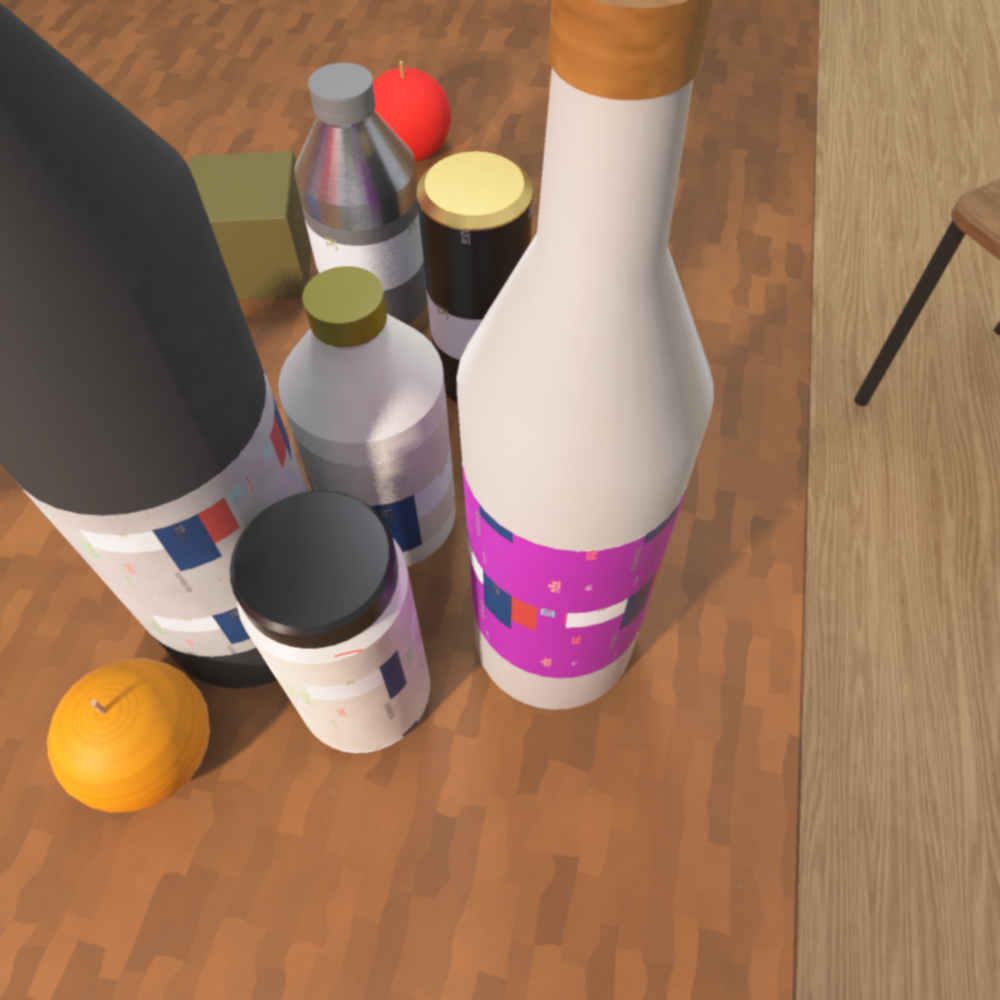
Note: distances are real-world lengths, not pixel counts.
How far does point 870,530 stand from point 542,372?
1435 mm

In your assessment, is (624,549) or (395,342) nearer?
(624,549)

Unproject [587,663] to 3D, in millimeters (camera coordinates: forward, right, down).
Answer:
(342, 36, 67)

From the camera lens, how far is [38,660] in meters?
0.40

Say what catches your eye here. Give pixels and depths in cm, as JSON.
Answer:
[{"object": "bottle", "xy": [371, 409], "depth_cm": 33.0}]

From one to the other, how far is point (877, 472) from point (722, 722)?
4.360ft

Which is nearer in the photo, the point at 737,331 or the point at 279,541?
the point at 279,541

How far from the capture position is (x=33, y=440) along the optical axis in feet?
0.75

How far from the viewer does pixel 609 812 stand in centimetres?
36.2

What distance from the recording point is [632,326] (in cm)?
20.4

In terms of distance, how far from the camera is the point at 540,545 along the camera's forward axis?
261mm

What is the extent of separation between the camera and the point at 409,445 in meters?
0.35

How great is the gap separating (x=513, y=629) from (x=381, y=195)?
231 mm

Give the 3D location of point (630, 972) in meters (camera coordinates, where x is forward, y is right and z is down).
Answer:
(0.329, 0.051, 0.185)

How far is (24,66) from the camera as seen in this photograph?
182 mm

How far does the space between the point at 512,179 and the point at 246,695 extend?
26.7 cm

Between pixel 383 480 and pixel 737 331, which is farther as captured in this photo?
pixel 737 331

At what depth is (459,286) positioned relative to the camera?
40.0 cm
